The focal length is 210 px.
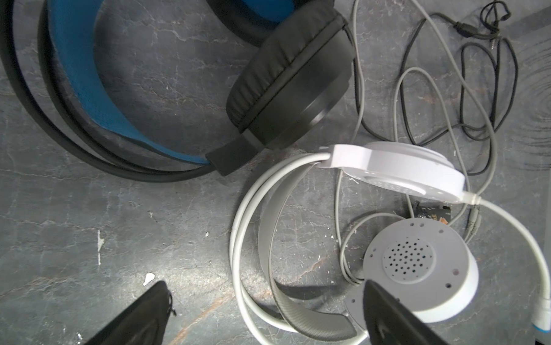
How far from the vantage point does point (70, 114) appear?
145mm

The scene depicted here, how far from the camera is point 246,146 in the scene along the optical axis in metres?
0.14

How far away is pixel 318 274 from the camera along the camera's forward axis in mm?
237

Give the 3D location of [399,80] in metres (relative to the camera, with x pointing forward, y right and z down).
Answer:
(0.278, 0.163, -0.113)

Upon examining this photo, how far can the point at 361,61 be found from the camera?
0.851ft

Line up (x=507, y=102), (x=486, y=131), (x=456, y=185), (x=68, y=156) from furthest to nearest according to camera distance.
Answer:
(x=507, y=102)
(x=486, y=131)
(x=456, y=185)
(x=68, y=156)

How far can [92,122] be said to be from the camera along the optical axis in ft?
0.50

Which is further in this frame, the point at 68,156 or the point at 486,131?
the point at 486,131

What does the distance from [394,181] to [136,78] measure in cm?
23.6

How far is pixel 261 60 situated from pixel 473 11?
0.45 metres

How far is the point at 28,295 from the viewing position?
139mm

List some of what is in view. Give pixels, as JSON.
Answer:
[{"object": "blue-lined band", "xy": [80, 81]}]

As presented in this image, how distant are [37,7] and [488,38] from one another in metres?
0.59

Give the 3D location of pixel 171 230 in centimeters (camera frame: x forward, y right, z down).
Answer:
(17.6, -9.1, 4.8)

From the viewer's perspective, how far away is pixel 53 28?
0.375 ft

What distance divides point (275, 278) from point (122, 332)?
16.5 centimetres

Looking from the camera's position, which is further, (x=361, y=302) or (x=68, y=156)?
(x=361, y=302)

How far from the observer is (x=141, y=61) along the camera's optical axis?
166 millimetres
